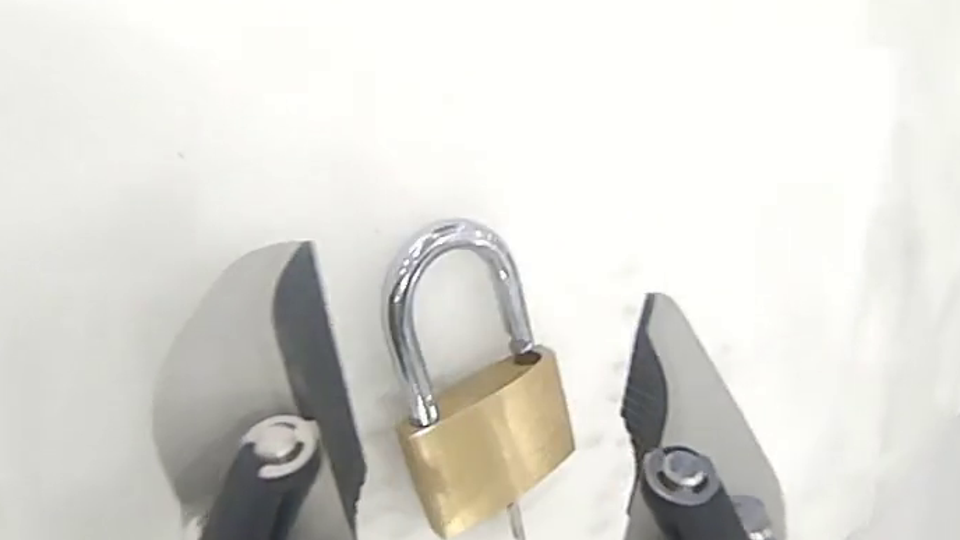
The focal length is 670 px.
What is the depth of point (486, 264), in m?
0.16
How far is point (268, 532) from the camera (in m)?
0.07
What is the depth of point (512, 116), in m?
0.16
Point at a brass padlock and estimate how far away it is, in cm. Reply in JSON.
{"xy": [479, 441], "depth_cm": 16.0}
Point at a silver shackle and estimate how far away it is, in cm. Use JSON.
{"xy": [441, 237], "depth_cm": 15.2}
